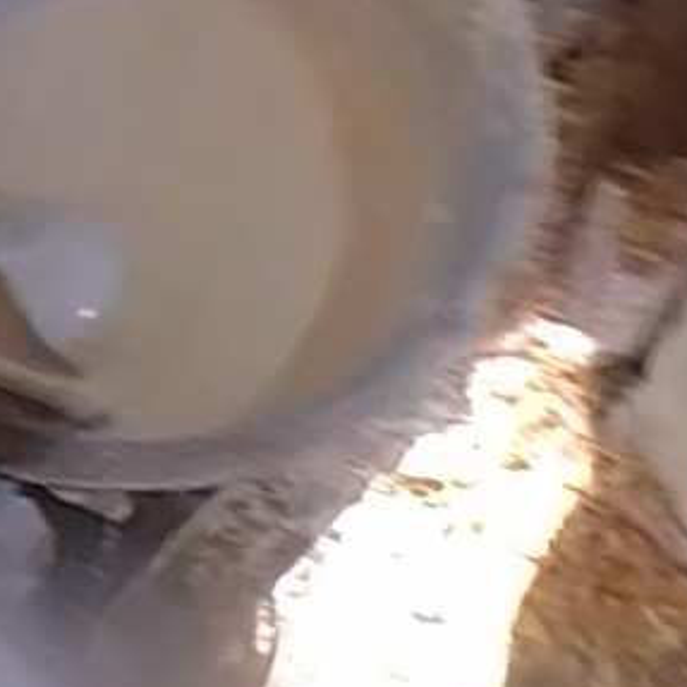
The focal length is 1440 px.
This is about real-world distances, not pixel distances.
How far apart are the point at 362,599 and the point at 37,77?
0.680 m

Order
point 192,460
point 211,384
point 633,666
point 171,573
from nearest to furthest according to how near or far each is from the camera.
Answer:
point 192,460 < point 211,384 < point 171,573 < point 633,666

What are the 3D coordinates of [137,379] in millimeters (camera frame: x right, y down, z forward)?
(-116, 20, 810)

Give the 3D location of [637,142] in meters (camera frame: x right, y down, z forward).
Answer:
(0.292, -0.199, 1.458)

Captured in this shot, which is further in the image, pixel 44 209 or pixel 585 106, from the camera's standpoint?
pixel 585 106

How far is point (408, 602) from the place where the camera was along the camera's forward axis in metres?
1.343

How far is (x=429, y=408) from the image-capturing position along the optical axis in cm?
114.8

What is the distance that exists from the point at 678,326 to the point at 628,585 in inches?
11.28

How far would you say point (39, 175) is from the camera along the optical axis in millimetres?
823

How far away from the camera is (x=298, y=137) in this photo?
830 mm

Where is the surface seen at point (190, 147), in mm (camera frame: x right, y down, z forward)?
(-88, -112, 830)

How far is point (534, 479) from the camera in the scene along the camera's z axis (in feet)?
4.424

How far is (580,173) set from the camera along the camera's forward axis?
4.642 ft

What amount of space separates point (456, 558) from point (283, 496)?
27.4cm

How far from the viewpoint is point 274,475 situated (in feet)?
3.657

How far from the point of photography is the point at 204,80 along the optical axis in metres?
0.837

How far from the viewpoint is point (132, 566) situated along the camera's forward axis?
2.785ft

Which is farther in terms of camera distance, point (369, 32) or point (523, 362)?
point (523, 362)

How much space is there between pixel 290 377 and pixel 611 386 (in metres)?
0.583

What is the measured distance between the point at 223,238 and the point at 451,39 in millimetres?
168

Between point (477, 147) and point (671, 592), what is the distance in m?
0.681

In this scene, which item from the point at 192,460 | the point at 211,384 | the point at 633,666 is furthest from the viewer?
the point at 633,666

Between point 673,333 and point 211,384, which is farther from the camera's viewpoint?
point 673,333
